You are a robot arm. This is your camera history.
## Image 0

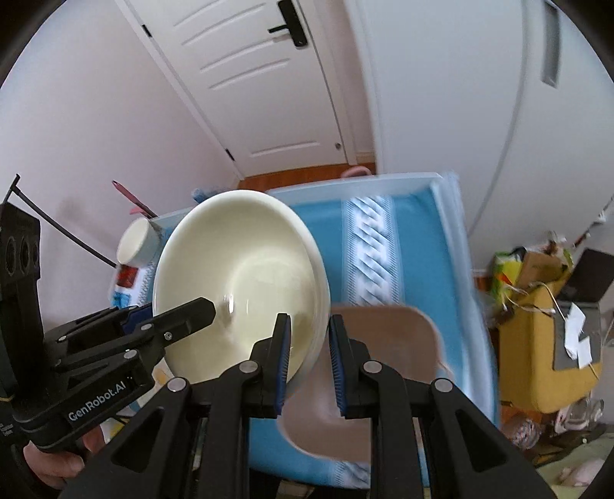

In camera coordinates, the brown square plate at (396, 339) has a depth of 9 in.
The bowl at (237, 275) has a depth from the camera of 6 in.
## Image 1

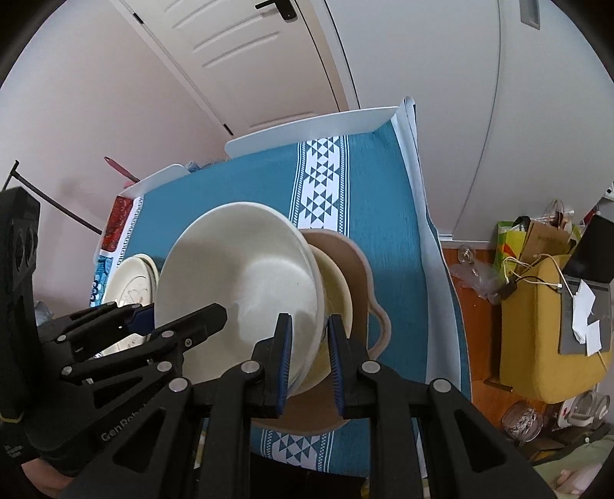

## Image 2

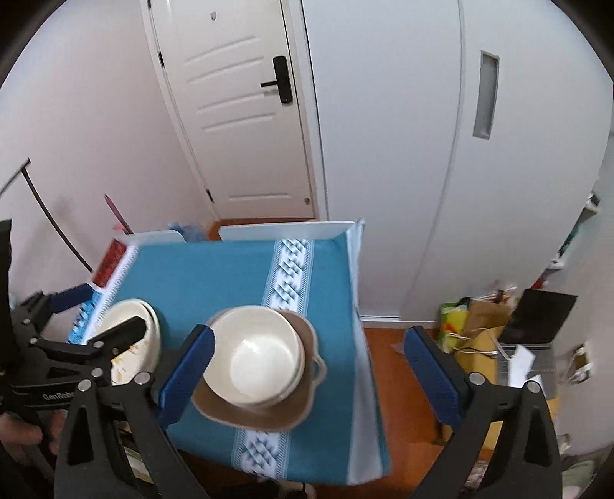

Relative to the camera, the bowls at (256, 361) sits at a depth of 10 in.
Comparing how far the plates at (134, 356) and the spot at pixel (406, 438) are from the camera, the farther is the spot at pixel (406, 438).
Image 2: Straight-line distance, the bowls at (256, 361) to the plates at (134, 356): 10 in.
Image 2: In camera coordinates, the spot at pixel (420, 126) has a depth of 15 in.
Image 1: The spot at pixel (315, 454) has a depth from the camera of 6 in.
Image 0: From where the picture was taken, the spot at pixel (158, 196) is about 39 in away.
